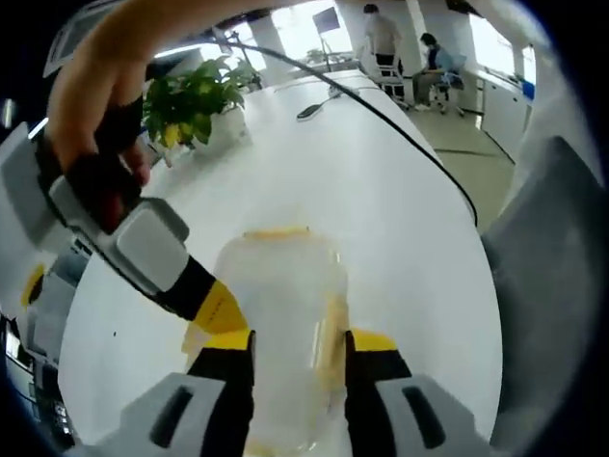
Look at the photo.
Input: Camera-wise, the white table @ (382, 200) or point (451, 105), which is closer?
A: point (451, 105)
B: the white table @ (382, 200)
Output: B
Input: What's the depth to point (285, 181)?
A: 13.7 inches
B: 20.6 inches
C: 9.1 inches
D: 31.0 inches
Output: A
Input: Point (397, 151) or point (309, 94): which one is farther away from the camera?
A: point (397, 151)
B: point (309, 94)
Output: B
